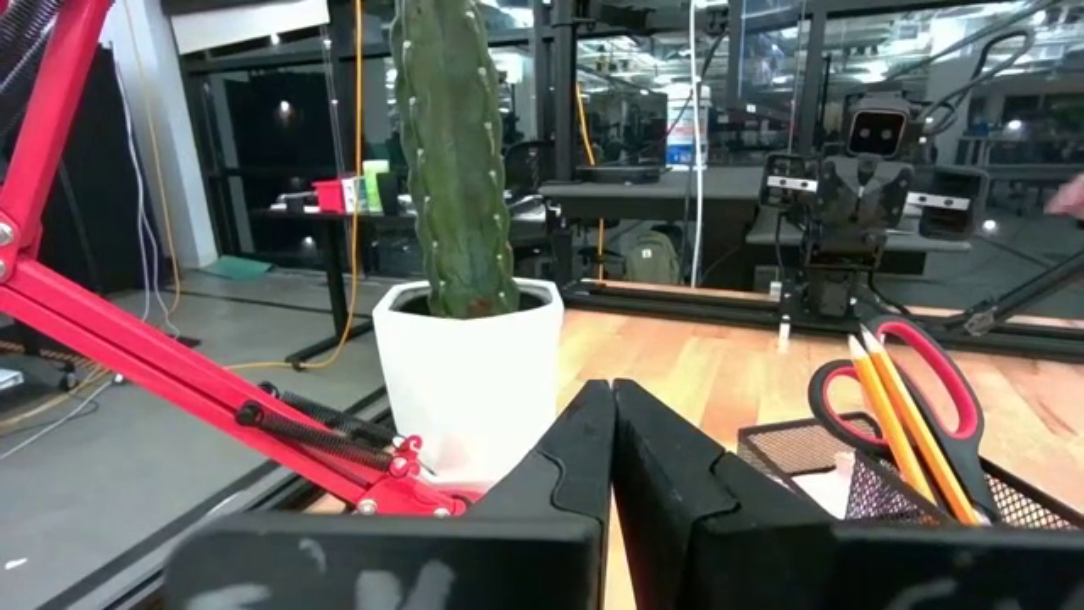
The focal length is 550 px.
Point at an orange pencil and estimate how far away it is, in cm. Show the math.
Pixel: (893, 432)
Edges: (850, 338), (921, 494)
Span in the image = √((921 − 850)² + (494 − 338)²) = 171 px
Physical span ≈ 7.6 cm
Depth = focal length × physical span ÷ span in the image = 550 × 7.6 ÷ 171 = 24.4 cm
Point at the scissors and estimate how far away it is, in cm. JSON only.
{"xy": [957, 441], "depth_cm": 25.5}
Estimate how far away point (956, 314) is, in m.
0.68
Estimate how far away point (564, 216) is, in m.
1.19
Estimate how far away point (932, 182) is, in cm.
49.6
